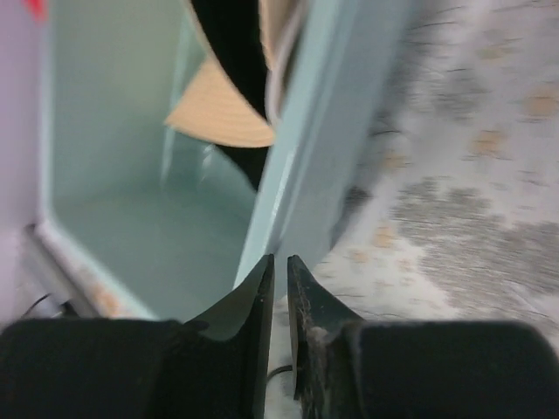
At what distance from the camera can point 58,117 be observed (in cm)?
24.8

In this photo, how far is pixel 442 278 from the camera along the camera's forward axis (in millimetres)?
246

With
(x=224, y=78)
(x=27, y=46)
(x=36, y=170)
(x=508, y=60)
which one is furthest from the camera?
(x=36, y=170)

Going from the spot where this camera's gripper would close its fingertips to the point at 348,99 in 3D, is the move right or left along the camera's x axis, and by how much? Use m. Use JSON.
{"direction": "right", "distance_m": 0.039}

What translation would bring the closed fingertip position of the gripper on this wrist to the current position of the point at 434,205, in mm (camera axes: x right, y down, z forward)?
(108, -24, 92)

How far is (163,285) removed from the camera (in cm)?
23.3

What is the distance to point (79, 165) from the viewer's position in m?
0.27

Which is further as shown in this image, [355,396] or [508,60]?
[508,60]

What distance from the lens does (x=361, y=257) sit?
28.0cm

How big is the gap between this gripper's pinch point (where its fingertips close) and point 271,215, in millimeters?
18

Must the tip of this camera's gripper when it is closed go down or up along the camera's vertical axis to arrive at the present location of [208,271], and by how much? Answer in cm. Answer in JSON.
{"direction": "down", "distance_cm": 2.5}

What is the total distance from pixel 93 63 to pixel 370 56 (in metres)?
0.20

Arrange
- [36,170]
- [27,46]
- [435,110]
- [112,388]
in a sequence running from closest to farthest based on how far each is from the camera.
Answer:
[112,388]
[435,110]
[27,46]
[36,170]

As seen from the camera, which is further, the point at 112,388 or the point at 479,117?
the point at 479,117

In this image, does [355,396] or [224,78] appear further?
[224,78]

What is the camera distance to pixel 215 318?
7.8 centimetres

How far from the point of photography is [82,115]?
25.9cm

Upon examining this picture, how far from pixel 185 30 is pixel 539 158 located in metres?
0.29

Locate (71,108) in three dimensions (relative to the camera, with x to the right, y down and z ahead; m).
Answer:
(-0.157, -0.078, 0.252)

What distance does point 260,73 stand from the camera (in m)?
0.23

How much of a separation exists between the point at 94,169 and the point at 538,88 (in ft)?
1.05

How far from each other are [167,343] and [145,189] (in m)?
0.32

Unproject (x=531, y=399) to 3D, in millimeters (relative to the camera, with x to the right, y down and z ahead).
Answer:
(22, 16, 29)

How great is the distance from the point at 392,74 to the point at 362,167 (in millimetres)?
69

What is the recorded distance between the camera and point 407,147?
245 millimetres

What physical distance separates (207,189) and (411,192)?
8.06 inches

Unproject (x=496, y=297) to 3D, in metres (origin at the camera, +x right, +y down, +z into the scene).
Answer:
(0.144, 0.057, 0.228)
